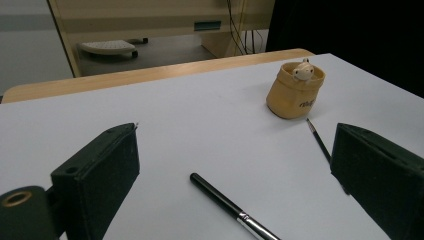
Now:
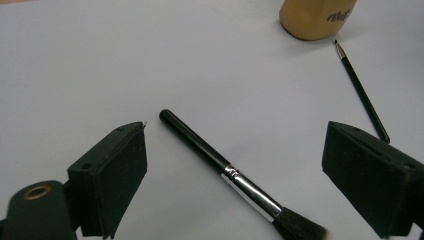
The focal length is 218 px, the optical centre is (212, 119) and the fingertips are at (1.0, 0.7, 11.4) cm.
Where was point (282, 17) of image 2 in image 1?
[268, 102]
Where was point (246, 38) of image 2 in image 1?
[243, 117]
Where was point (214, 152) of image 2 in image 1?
[231, 203]
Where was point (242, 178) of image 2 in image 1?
[251, 220]
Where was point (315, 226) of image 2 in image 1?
out of view
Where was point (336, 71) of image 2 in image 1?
[309, 141]
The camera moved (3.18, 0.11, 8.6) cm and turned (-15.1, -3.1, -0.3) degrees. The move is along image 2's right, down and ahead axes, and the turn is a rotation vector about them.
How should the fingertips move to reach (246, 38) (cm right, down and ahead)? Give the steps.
In image 1: (243, 117)
Lens distortion: small
Without the rotation = (243, 117) rotated by (15.1, 3.1, 0.3) degrees = (257, 58)
Parallax in y = 58 - 38 = 20 px
Pixels from centre = 58 - 119 = -61 px
Depth = (focal length × move down - pixels from centre × move ahead) / parallax = (218 × 0.11 - (-61) × 8.6) / 20 = (23.98 - (-524.6)) / 20 = 548.58 / 20 = 27.4 cm
Right of the camera = (x - centre x) × depth / focal length = (246 - 212) × 27.4 / 218 = 4.3 cm
Down from the camera = (y - centre y) × depth / focal length = (38 - 119) × 27.4 / 218 = -10.2 cm
Offset = (right, down, depth) - fingertips = (4.3, -10.2, 27.4) - (1.0, 0.7, 11.4) = (3.3, -10.9, 16.0) cm
Between the fingers? no
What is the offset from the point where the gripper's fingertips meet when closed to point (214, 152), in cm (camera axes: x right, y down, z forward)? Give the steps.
In image 1: (231, 203)
Lens distortion: small
Without the rotation = (231, 203) rotated by (15.1, 3.1, 0.3) degrees = (241, 142)
Parallax in x = 241 - 214 = 27 px
Pixels from centre = 241 - 212 = 29 px
Depth = (focal length × move right - pixels from centre × move ahead) / parallax = (218 × 3.18 - 29 × 8.6) / 27 = (693.24 - 249.4) / 27 = 443.84 / 27 = 16.4 cm
Right of the camera = (x - centre x) × depth / focal length = (214 - 212) × 16.4 / 218 = 0.2 cm
Down from the camera = (y - centre y) × depth / focal length = (152 - 119) × 16.4 / 218 = 2.5 cm
Offset = (right, down, depth) - fingertips = (0.2, 2.5, 16.4) - (1.0, 0.7, 11.4) = (-0.8, 1.8, 5.0) cm
Between the fingers? no
